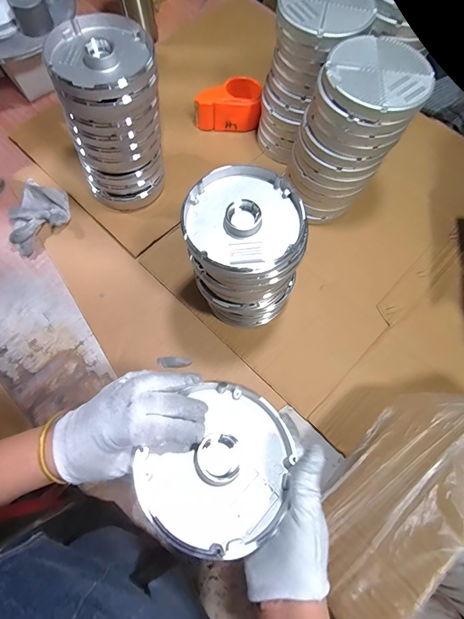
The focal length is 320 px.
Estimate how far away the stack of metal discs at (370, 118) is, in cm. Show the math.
Opposite edges: (424, 55), (307, 218)
True size parallel to the image plane ≈ 31.9 cm
Size in pixels = √((424 - 307)² + (218 - 55)²) = 201 px
Depth = focal length · true size / size in pixels = 320 · 31.9 / 201 = 50.8 cm
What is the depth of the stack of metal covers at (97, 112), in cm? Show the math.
Opposite edges: (82, 15), (149, 205)
True size parallel to the image plane ≈ 32.4 cm
Size in pixels = √((149 - 82)² + (205 - 15)²) = 201 px
Depth = focal length · true size / size in pixels = 320 · 32.4 / 201 = 51.6 cm
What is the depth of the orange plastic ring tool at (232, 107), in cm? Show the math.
Opposite edges: (194, 104), (261, 104)
True size parallel to the image plane ≈ 13.5 cm
Size in pixels = 261 - 194 = 67 px
Depth = focal length · true size / size in pixels = 320 · 13.5 / 67 = 64.5 cm
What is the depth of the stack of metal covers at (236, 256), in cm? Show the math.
Opposite edges: (243, 165), (243, 326)
True size parallel to the image plane ≈ 23.1 cm
Size in pixels = 326 - 165 = 161 px
Depth = focal length · true size / size in pixels = 320 · 23.1 / 161 = 45.9 cm
